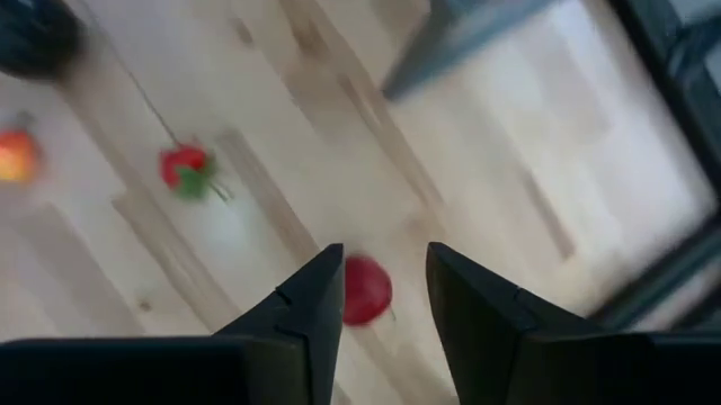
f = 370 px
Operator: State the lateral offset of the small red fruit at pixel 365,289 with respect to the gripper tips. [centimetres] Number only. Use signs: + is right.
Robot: -0.6
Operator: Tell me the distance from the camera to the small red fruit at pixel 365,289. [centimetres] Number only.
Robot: 23.1
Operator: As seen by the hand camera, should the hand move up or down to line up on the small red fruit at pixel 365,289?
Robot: down
